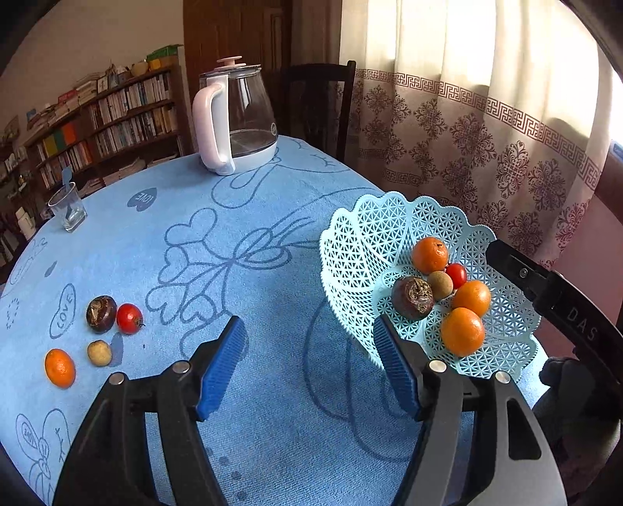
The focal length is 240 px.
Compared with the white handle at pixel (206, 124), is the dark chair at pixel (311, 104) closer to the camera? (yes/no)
no
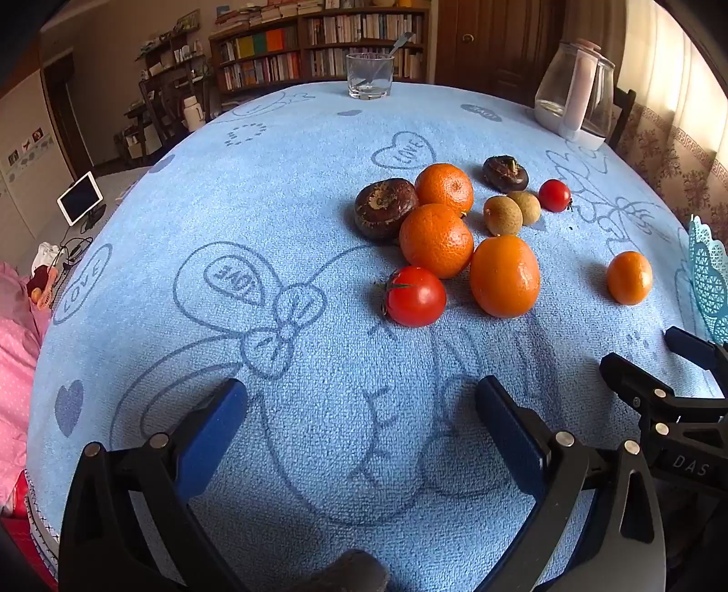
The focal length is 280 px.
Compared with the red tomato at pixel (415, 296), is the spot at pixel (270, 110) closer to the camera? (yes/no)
no
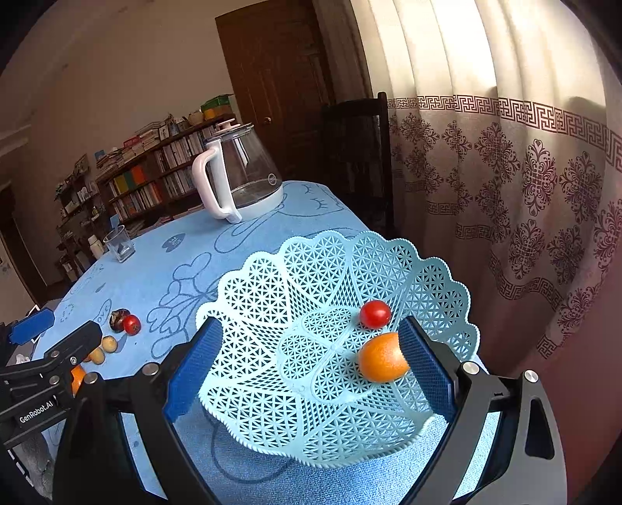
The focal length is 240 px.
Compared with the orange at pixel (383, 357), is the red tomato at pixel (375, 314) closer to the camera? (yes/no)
no
